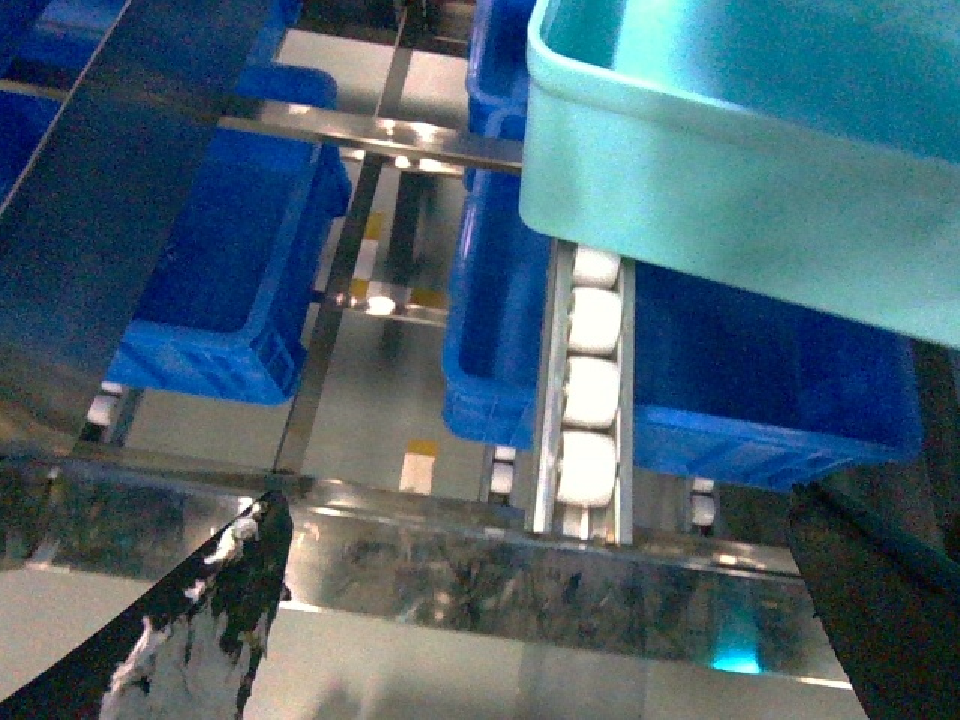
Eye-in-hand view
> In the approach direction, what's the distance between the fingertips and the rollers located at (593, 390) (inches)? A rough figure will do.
6 inches
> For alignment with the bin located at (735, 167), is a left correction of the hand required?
no
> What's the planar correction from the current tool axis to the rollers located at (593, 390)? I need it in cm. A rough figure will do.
4 centimeters to the right, then 7 centimeters down
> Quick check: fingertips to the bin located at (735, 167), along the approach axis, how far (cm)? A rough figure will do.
15 centimeters
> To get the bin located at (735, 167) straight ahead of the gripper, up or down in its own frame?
up
